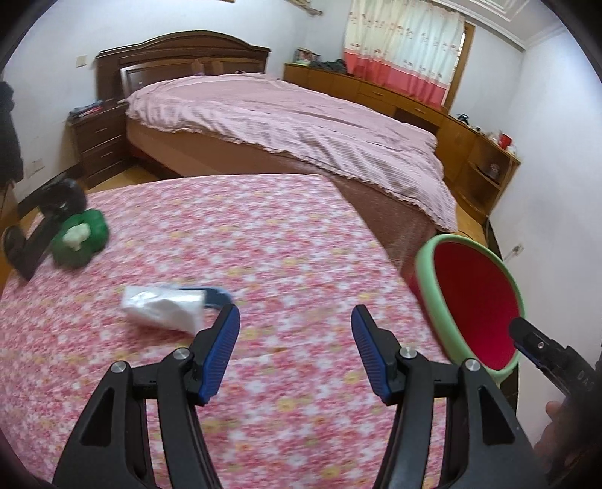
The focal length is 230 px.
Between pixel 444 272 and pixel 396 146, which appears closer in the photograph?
pixel 444 272

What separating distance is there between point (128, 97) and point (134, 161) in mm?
511

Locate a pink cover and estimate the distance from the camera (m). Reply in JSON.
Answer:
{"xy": [294, 124], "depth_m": 0.826}

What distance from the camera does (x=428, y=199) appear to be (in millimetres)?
628

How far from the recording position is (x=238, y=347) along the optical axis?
0.175 m

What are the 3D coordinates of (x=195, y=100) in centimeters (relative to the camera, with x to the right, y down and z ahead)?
(-62.0, -89.1, 108.1)

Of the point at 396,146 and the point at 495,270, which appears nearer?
the point at 495,270

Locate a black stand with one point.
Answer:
[43, 240]

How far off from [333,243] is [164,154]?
1.219m

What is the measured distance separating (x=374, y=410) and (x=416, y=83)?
11.322ft

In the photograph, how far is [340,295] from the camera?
0.757 ft

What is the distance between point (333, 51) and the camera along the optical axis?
2427 millimetres

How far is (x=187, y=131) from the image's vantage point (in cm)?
87.8

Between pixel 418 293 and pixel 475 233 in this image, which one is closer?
pixel 418 293

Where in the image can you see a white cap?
(81, 237)

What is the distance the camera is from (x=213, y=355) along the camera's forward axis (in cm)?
7.8

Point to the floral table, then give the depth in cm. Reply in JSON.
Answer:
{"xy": [263, 263], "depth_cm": 24.2}

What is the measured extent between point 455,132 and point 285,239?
2.826m

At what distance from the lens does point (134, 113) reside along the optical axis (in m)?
1.008

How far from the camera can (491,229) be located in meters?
1.569

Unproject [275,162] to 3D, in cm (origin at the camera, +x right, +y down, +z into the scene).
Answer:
(-7.9, -30.2, 76.7)
